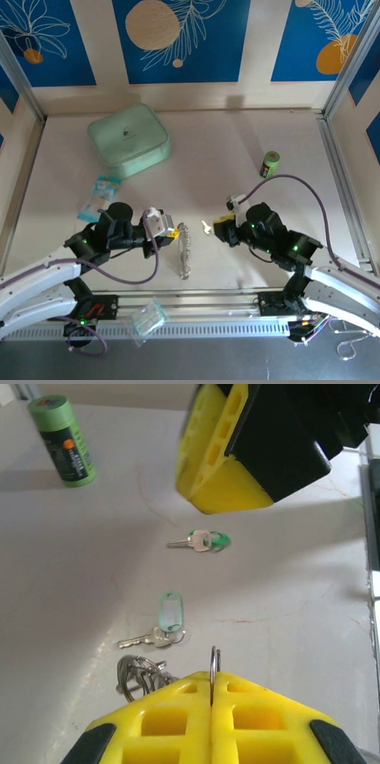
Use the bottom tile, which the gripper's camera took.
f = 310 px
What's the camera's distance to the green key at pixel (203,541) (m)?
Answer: The depth is 0.358 m.
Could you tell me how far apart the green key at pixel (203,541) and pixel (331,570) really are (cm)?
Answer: Estimated: 14.3 cm.
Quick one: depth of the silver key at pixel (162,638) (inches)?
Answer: Estimated at 11.3 in.
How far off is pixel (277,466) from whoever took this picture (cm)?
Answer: 13.9 cm.
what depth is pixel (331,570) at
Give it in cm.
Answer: I'd say 32.1 cm.
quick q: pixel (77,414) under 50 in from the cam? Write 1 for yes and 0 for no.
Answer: 1
